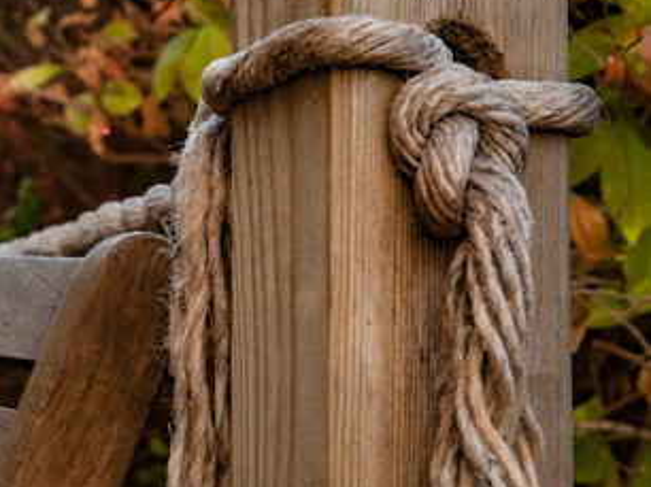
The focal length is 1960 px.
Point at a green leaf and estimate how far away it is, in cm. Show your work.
Pixel: (590, 447)
Edge pixels: (588, 400), (592, 483)
Apparent size = √((592 − 588)² + (483 − 400)²) = 83 px
Actual size ≈ 5.0 cm
Depth = focal length × actual size / apparent size = 1960 × 5.0 / 83 = 118.1 cm
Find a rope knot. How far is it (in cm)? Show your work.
Pixel: (454, 139)
Edge pixels: (437, 234), (466, 66)
Apparent size = √((466 − 437)² + (234 − 66)²) = 170 px
Actual size ≈ 7.4 cm
Depth = focal length × actual size / apparent size = 1960 × 7.4 / 170 = 85.3 cm
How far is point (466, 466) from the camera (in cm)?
83.6
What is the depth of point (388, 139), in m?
0.860
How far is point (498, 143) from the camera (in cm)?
86.0
